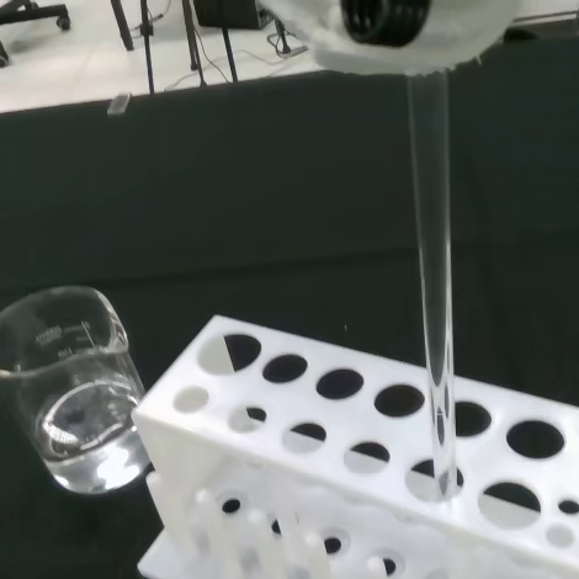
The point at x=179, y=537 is 3.1 cm above the table.
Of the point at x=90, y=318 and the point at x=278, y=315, the point at x=90, y=318 is higher.
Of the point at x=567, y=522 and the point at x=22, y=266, the point at x=22, y=266 is lower.
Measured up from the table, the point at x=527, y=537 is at 9.2 cm.
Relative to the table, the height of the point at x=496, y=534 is 9.2 cm.
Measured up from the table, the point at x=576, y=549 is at 9.2 cm.
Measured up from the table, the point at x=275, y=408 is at 9.1 cm.
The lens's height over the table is 33.4 cm.
